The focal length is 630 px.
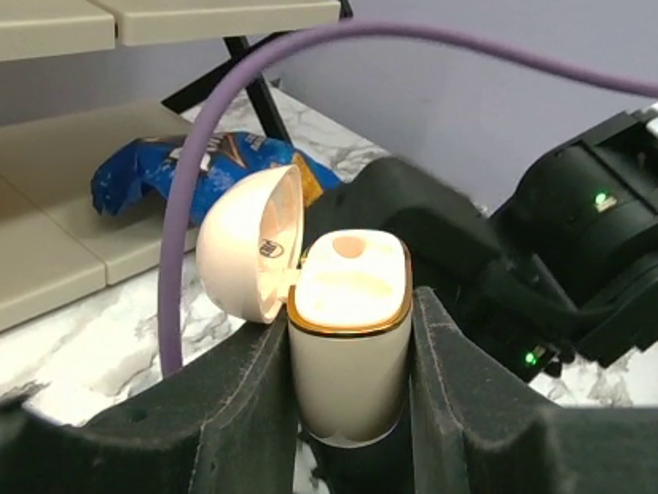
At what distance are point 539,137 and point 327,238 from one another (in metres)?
0.724

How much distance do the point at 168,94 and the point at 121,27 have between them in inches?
16.21

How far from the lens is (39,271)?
50.4 cm

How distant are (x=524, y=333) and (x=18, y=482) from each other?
0.228 metres

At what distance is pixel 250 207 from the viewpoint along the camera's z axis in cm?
11.0

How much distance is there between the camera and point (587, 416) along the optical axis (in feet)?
0.107

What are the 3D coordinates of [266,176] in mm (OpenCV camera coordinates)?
(-12, -14, 122)

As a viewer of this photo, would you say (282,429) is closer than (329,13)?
Yes

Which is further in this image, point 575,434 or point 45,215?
point 45,215

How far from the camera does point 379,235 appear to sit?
0.445 ft

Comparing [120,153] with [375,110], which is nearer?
[120,153]

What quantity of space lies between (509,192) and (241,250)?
0.786 m

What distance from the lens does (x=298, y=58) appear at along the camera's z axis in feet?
3.243

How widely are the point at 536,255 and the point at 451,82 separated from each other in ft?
2.081

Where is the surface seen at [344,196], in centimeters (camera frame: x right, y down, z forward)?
(0.6, -1.9, 23.7)

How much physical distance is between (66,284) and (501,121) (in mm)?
567

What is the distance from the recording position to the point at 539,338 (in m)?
0.241

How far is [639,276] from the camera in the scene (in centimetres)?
21.8

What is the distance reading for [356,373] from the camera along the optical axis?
0.355 feet

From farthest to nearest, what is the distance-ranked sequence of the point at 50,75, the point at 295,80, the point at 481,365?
the point at 295,80
the point at 50,75
the point at 481,365

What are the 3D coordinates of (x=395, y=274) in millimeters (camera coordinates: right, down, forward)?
(13, 5, 120)

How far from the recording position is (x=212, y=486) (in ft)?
0.225

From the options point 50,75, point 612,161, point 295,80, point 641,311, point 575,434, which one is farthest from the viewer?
point 295,80
